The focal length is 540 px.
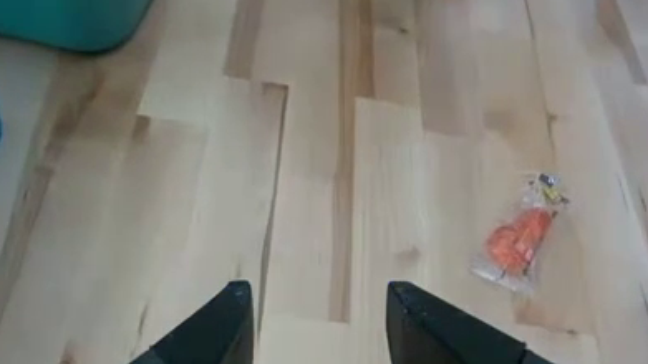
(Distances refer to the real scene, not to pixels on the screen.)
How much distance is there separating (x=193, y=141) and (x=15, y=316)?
13.2 centimetres

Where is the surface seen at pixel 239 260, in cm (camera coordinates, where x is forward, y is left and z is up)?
(27.0, 4.4, -4.0)

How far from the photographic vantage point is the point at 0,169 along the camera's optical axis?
0.890ft

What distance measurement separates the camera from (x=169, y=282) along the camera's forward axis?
0.256m

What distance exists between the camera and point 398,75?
14.70 inches

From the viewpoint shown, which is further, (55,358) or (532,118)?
(532,118)

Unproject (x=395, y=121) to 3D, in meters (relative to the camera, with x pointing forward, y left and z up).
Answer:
(0.348, -0.044, 0.038)

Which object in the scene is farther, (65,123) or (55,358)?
(65,123)

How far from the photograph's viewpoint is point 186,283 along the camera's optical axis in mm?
257

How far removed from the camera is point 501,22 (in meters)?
0.430

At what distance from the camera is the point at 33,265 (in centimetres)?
24.6

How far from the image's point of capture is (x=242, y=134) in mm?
318

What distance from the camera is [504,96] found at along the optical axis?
0.382 meters

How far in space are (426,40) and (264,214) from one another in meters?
0.194

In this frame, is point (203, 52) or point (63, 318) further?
point (203, 52)

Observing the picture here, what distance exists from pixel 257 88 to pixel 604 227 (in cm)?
22.5

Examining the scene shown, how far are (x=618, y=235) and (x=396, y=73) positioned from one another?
0.169 metres

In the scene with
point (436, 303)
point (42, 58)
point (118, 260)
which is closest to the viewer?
point (436, 303)

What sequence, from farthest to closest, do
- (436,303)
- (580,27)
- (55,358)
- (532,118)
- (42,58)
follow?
1. (580,27)
2. (532,118)
3. (42,58)
4. (55,358)
5. (436,303)

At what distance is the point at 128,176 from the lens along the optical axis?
28.5cm

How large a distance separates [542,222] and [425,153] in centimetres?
7.9

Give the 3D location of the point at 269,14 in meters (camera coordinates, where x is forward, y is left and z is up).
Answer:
(0.383, 0.039, 0.118)

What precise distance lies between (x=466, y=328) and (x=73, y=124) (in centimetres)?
27.5
